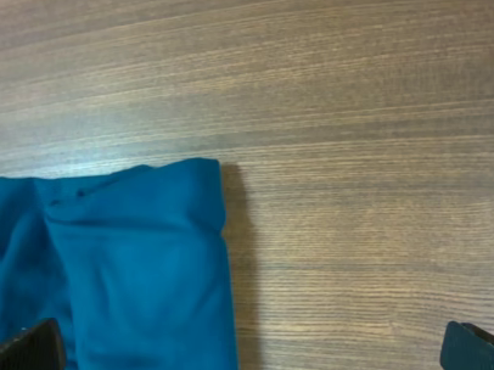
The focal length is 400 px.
Camera view: the blue cloth at pixel x=93, y=251 left or right of the gripper?
Answer:
left
Along the line the hand is pointing, how far ahead of the fingertips does the blue cloth at pixel x=93, y=251 lie (cm)? Just the number.
Answer:
19.5
